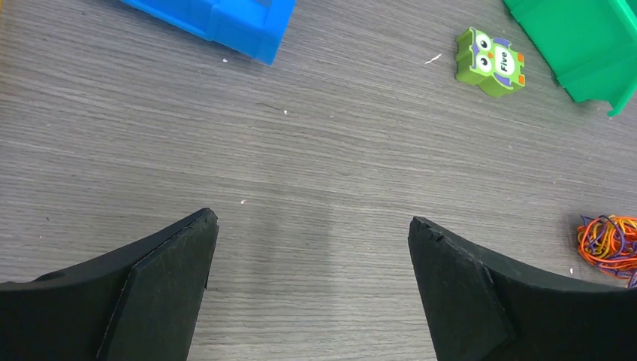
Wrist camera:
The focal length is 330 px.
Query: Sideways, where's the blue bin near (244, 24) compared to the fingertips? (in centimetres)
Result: 3.9 centimetres to the left or so.
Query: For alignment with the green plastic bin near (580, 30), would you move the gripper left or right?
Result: Easy: right.
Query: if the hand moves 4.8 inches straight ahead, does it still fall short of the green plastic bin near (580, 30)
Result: Yes.
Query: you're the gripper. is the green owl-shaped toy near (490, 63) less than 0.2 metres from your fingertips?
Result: No.
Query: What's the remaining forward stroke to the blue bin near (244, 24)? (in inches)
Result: Roughly 4.1 inches ahead of the tips.
